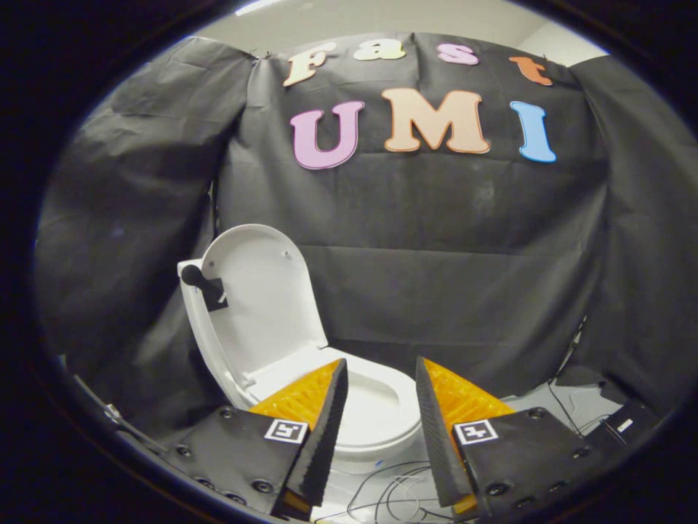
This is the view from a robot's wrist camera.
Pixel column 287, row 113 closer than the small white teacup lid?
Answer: I can't see the small white teacup lid here.
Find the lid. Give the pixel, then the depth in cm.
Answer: column 261, row 298, 58.6 cm
